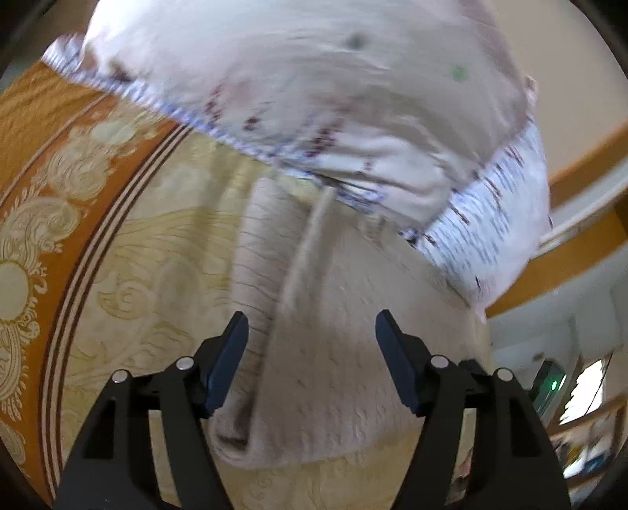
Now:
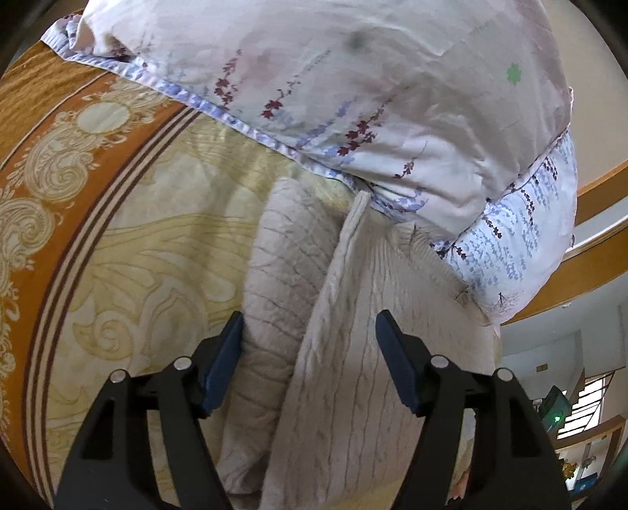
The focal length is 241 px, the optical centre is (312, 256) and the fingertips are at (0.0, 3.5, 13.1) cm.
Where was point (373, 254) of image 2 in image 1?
[342, 240]
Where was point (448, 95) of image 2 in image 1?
[397, 101]
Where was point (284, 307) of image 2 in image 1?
[265, 276]
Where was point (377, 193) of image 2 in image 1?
[344, 189]
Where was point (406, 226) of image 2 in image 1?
[374, 217]
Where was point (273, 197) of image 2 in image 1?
[254, 193]
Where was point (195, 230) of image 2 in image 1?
[194, 220]
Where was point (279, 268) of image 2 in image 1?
[261, 246]
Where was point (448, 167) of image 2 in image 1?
[407, 162]
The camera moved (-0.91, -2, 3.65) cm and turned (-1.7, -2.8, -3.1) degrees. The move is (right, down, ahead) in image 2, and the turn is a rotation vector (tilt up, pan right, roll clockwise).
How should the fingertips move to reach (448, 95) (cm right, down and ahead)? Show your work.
Same point in image 1: (397, 101)
Lens distortion: too large to triangulate
Depth by eye ≈ 12.8 cm
Right of the camera ≈ 10.1 cm
Down from the camera ≈ -11.9 cm
From the fingertips = (right, down, depth) - fingertips = (10.1, -11.9, 12.8) - (0.0, 3.5, 13.1) = (10.1, -15.4, -0.3) cm
Would closing now pinch that exact spot? no
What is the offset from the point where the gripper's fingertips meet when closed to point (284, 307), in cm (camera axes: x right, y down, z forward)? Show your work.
Same point in image 1: (265, 276)
Lens distortion: small
Without the rotation = (265, 276) rotated by (1.7, 2.8, 3.1) degrees = (276, 266)
Disparity in y = 266 - 307 = -41 px
Pixels from centre = 266 - 256 = 10 px
Depth = (focal length * move down - pixels from centre * move ahead) / disparity = (241 * (-2) - 10 * 3.65) / (-41) = (-482 - 36.5) / (-41) = -518.5 / (-41) = 12.6 cm
Right of the camera = (x - centre x) * depth / focal length = (284 - 312) * 12.6 / 241 = -1.5 cm
Down from the camera = (y - centre y) * depth / focal length = (307 - 256) * 12.6 / 241 = 2.7 cm
From the fingertips = (right, down, depth) - fingertips = (-1.5, 2.7, 12.6) - (0.0, 3.5, 13.1) = (-1.5, -0.8, -0.5) cm
Would closing now pinch that exact spot? yes
